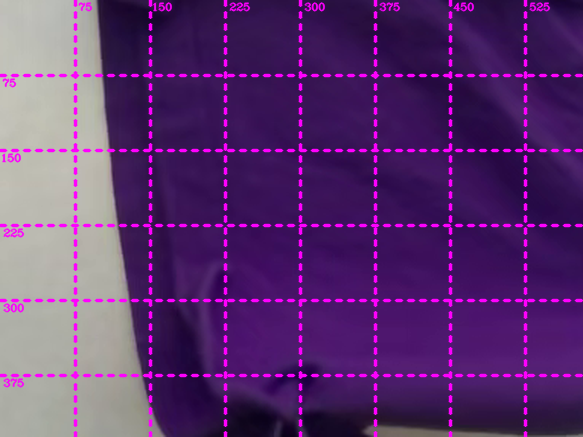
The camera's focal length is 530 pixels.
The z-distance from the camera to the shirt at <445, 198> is 20.0 cm.
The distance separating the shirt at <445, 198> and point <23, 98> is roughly 17.1 cm.
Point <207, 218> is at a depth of 18.8 cm.
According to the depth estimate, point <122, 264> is 18.2 cm from the camera.
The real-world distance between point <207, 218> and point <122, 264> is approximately 3.5 cm.
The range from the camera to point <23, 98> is 18.7 cm.
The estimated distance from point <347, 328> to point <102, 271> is 9.1 cm.
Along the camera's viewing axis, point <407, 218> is 19.8 cm out.
